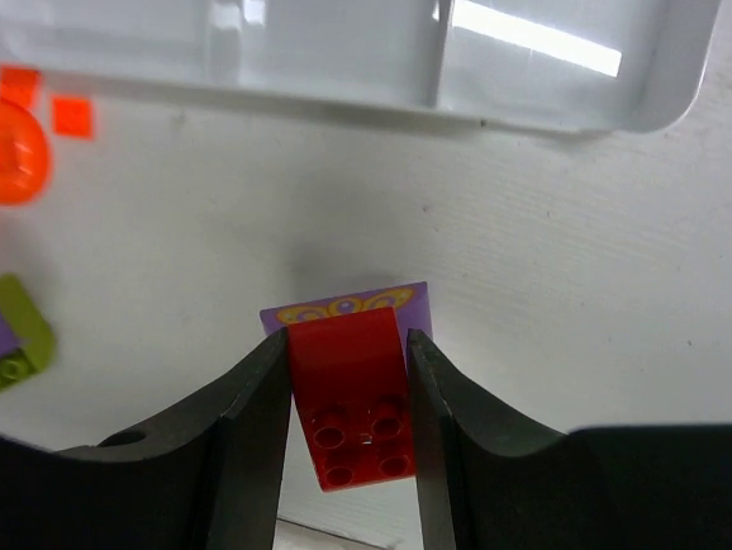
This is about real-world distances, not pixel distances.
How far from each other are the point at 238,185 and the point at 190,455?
0.540ft

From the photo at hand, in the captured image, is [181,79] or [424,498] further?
[181,79]

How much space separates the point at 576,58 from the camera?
0.19 meters

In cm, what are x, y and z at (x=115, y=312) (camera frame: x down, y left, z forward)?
(1.8, 11.8, 23.4)

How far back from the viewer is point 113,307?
0.23 m

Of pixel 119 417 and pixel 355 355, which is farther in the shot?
pixel 119 417

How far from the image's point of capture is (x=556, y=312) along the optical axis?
0.713 ft

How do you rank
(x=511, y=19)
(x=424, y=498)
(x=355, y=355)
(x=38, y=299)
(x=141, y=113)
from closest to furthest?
(x=424, y=498), (x=355, y=355), (x=511, y=19), (x=141, y=113), (x=38, y=299)

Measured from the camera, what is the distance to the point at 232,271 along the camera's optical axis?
22.4cm

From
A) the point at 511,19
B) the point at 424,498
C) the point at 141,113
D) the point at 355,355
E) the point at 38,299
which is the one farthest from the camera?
the point at 38,299

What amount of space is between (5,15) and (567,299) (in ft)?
0.85

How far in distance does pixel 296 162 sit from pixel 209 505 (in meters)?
0.16

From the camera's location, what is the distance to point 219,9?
7.59 inches

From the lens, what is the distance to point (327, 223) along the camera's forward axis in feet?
0.71

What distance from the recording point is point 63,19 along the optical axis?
199mm

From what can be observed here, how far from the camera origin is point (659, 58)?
0.592 feet

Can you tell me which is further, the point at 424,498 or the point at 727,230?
the point at 727,230

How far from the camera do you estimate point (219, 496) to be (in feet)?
0.24

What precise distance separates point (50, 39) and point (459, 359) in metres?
0.22

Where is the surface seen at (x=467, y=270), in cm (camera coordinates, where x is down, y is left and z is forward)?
(-0.2, -4.4, 21.6)

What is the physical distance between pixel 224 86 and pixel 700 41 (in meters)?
0.17

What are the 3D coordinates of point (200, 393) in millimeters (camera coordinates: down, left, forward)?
(23, 32, 97)

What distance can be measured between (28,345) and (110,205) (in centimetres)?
7.3
